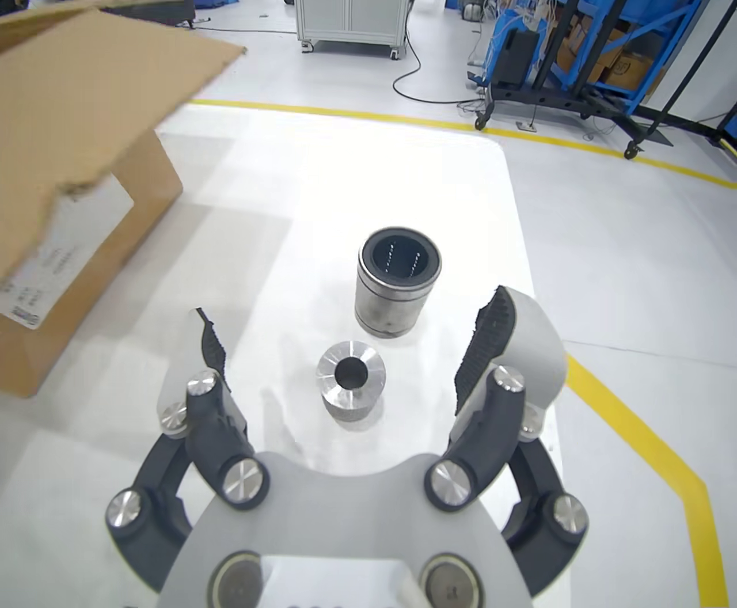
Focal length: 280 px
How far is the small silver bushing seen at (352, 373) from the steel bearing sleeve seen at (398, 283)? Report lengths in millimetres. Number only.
57

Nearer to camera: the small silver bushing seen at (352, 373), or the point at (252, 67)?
small silver bushing seen at (352, 373)

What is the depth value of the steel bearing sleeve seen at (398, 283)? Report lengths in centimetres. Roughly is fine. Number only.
16

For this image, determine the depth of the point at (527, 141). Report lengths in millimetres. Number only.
1624

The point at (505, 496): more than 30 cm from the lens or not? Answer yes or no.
no

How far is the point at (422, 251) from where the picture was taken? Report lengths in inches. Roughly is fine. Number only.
7

